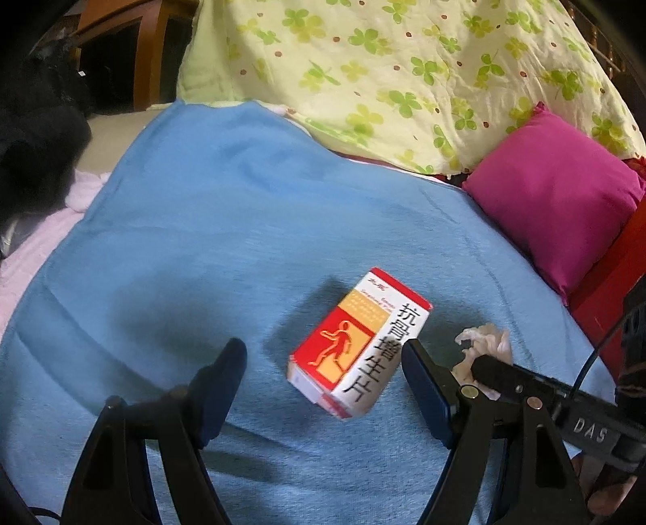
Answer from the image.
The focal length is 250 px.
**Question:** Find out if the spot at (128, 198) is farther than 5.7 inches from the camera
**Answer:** Yes.

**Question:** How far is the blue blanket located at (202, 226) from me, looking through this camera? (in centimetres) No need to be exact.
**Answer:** Maybe 22 centimetres.

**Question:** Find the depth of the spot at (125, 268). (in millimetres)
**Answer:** Its depth is about 166 millimetres.

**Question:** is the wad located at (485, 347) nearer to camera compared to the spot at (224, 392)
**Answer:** No.

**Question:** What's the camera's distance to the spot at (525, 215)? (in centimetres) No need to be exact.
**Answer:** Roughly 33 centimetres.

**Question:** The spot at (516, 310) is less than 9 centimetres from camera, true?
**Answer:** No.

